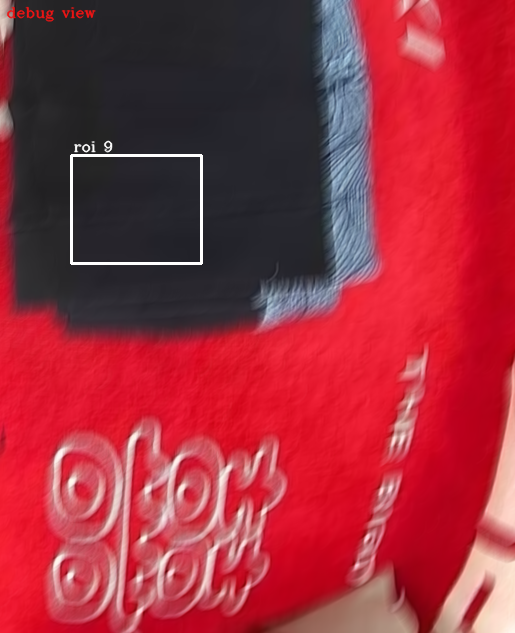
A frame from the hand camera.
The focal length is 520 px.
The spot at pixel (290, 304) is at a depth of 0.308 m.
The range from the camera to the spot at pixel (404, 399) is 0.438 m.
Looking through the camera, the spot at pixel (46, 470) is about 0.317 m away.
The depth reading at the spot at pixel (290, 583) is 0.433 m.
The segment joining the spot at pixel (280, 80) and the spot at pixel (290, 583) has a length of 0.413 m.
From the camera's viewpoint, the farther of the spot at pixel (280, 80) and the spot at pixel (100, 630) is the spot at pixel (100, 630).
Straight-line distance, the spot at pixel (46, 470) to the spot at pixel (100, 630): 0.169 m.
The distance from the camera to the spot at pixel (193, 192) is 0.255 m.
